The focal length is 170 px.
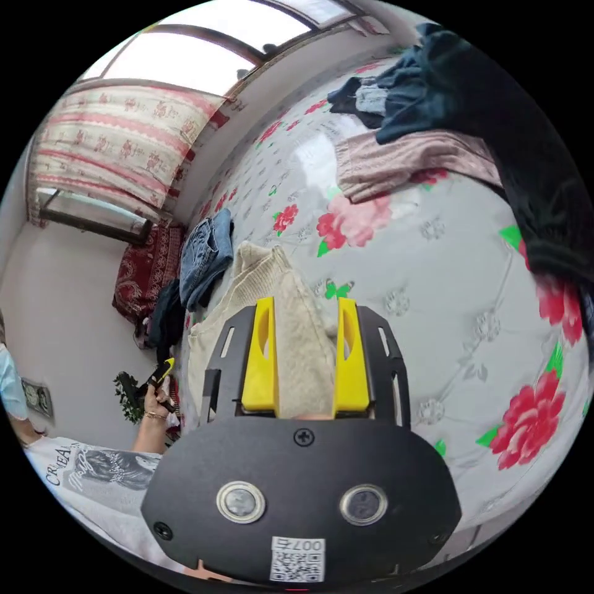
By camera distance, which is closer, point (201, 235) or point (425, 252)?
point (425, 252)

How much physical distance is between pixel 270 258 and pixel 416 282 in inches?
10.39

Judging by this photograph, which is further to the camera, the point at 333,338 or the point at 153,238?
the point at 153,238

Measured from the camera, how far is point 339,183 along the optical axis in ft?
1.003

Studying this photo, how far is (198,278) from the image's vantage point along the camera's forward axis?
63.9cm

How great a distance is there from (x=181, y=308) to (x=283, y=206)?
0.912 m

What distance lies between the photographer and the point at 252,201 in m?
0.615

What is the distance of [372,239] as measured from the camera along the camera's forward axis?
263mm

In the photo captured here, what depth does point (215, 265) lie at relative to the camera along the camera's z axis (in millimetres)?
610

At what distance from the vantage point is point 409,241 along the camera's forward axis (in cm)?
22.0

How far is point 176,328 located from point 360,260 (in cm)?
109.4

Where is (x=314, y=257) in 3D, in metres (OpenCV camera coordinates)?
(0.035, -0.092, 0.340)

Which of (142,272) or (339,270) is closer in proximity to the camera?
(339,270)

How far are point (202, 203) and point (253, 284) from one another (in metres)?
1.696

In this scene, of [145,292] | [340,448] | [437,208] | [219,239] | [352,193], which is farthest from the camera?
[145,292]

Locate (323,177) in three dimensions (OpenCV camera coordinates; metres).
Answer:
(0.067, -0.324, 0.376)

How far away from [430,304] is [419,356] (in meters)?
0.069

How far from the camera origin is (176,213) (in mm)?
1574

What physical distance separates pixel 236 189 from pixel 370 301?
3.200 feet

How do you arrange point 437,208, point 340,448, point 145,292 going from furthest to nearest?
point 145,292, point 437,208, point 340,448

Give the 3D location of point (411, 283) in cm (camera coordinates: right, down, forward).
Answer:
(15.9, -2.7, 21.1)

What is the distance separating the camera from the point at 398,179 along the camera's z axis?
0.228 metres

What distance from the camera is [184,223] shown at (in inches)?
67.52
